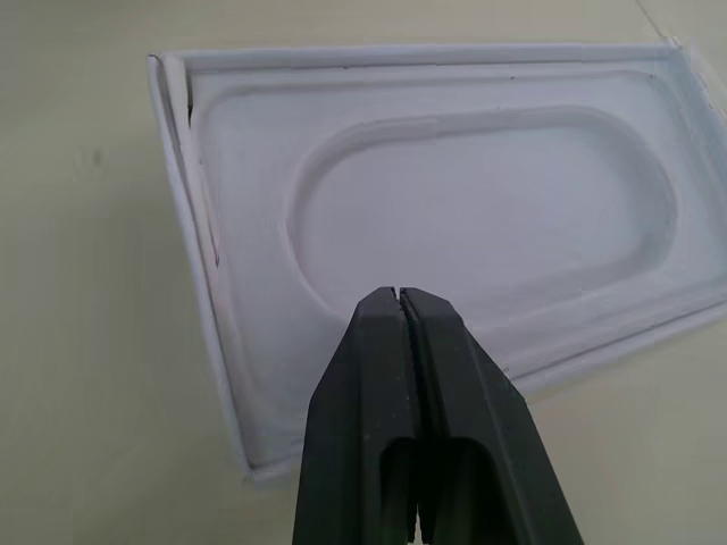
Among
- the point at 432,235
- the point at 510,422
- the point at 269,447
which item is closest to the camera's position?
the point at 510,422

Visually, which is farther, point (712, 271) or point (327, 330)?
point (712, 271)

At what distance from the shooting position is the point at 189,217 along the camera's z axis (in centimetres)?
9.8

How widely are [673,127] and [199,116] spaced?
162 mm

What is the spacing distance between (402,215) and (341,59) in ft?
0.176

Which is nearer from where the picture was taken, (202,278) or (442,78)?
(202,278)

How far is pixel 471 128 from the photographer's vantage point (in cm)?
13.4

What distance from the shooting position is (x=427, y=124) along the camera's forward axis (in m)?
0.129

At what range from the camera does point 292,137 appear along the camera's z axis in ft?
0.374

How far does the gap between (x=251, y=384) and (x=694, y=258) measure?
0.465 feet

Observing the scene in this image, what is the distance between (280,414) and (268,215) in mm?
45

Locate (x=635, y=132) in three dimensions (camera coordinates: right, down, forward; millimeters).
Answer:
(96, -48, 153)

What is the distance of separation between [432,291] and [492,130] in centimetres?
5.9

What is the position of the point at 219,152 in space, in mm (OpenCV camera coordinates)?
(-33, -28, 106)

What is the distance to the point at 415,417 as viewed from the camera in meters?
0.062

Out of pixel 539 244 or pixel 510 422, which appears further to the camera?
pixel 539 244

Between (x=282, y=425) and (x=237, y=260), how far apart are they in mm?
36

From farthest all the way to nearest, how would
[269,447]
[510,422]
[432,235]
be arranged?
[432,235], [269,447], [510,422]

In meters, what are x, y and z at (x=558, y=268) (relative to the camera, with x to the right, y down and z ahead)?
(0.057, -0.001, 0.127)

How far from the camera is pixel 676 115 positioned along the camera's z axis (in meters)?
0.164

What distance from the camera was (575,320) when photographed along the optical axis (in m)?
0.121

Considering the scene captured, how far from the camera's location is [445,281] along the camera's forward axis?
0.115 meters

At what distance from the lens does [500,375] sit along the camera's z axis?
68 millimetres
